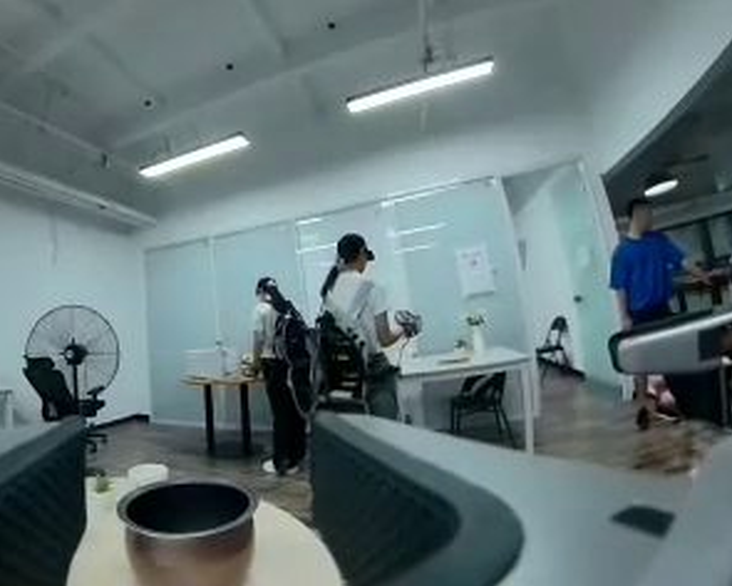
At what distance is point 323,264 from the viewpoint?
13.730 feet

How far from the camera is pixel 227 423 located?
4159mm

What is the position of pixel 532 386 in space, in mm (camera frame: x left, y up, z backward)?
(-1458, -799, -3461)

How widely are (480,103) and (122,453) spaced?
204.81 inches

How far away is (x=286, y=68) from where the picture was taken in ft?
10.523

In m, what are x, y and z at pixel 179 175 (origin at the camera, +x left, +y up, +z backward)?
(2.421, 1.600, -4.443)

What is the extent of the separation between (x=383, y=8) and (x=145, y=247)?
13.486 ft

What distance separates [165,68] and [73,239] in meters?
2.299

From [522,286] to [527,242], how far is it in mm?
567

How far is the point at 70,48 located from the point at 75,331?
2616mm

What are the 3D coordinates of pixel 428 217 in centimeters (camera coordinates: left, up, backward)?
(-66.5, 77.2, -410.4)

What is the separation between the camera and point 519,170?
402.6 cm

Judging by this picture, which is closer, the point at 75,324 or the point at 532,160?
the point at 75,324

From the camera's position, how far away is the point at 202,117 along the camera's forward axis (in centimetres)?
362.7

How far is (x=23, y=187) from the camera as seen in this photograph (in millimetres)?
2428

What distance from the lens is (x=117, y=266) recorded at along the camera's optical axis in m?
4.055

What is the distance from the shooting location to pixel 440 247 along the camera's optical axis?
4.070m

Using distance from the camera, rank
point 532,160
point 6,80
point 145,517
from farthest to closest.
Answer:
point 532,160
point 6,80
point 145,517

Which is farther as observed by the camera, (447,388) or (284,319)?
(447,388)

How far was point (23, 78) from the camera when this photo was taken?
7.073 ft

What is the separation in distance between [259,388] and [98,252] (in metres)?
2.603

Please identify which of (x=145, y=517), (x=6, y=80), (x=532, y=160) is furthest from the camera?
(x=532, y=160)

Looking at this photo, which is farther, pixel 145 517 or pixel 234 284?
pixel 234 284
